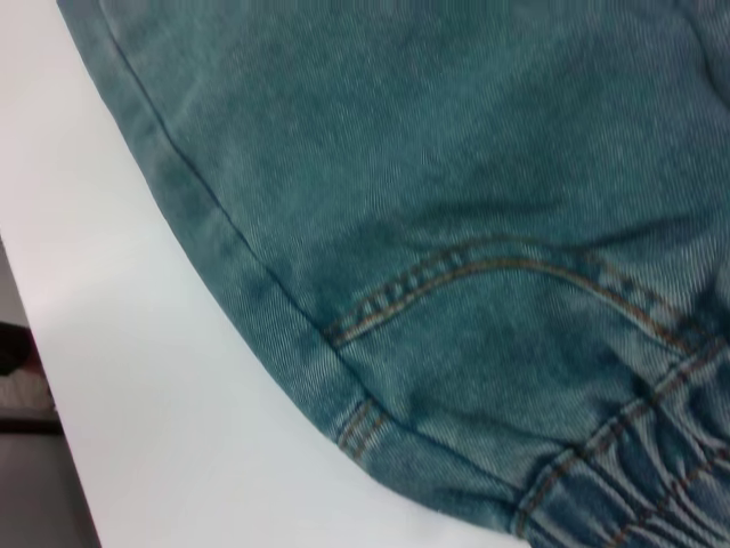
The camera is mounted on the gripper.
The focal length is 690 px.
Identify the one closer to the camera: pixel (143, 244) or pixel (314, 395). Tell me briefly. Pixel (314, 395), it seems.
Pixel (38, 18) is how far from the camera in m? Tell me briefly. Approximately 0.333 m.
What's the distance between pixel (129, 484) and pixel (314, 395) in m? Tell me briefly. About 0.084 m, straight-line.
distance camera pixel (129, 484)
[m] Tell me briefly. 0.262 m, roughly.
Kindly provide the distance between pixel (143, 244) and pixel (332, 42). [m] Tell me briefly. Close to 0.111 m.
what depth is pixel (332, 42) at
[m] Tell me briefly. 0.259 m, roughly.
